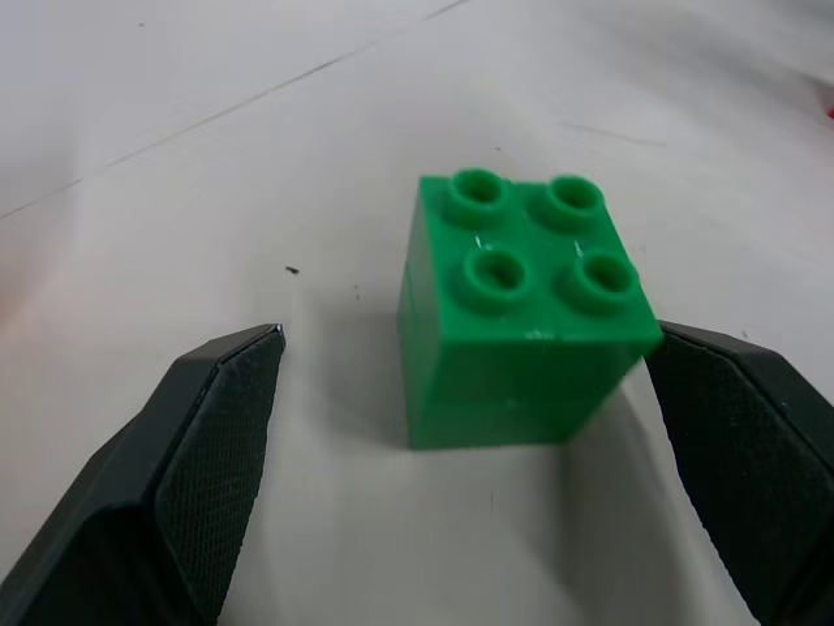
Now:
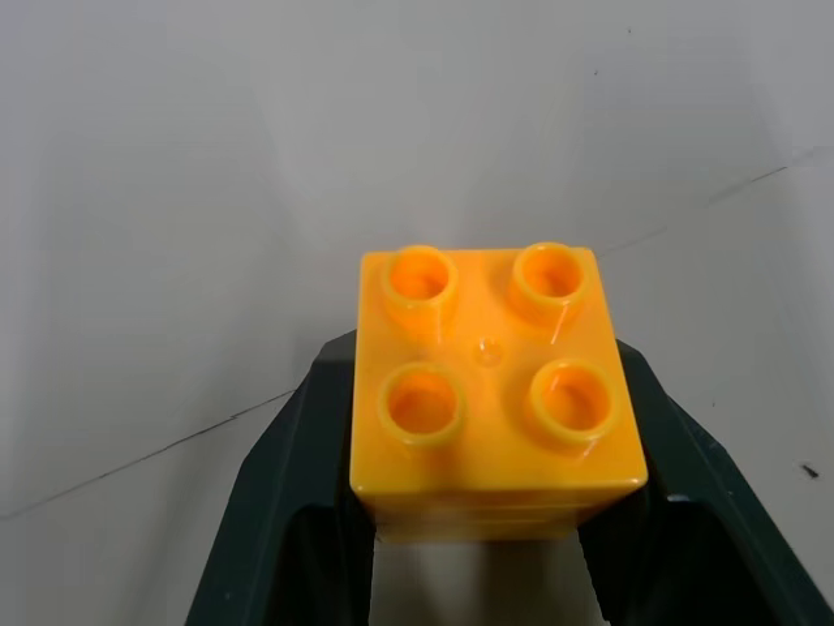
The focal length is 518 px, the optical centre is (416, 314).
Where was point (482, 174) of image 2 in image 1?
[64, 125]
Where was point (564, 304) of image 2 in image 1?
moved
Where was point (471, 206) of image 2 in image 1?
[50, 153]
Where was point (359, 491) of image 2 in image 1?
on the gripper
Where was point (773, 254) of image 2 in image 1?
[323, 152]
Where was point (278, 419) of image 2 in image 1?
on the gripper
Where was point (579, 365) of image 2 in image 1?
moved
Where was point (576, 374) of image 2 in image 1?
moved
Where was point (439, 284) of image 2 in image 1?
moved
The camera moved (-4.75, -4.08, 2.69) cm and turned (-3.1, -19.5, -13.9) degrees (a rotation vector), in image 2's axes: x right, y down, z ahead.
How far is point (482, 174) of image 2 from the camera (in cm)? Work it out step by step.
Same point in image 1: (64, 125)
Lens distortion: small
Corrected for the turn = (64, 125) rotated by (3.1, 19.5, 13.9) degrees = (323, 70)
Parallax in x = 323 - 482 = -159 px
Pixels from centre = 323 - 416 = -93 px
Depth = (focal length × move right - pixels from centre × move ahead) / parallax = (518 × (-4.75) - (-93) × 2.69) / (-159) = (-2460.5 - (-250.17)) / (-159) = -2210.33 / (-159) = 13.9 cm
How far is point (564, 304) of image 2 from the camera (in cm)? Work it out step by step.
Same point in image 1: it moved, so can't triangulate
Estimated depth ≈ 6.5 cm
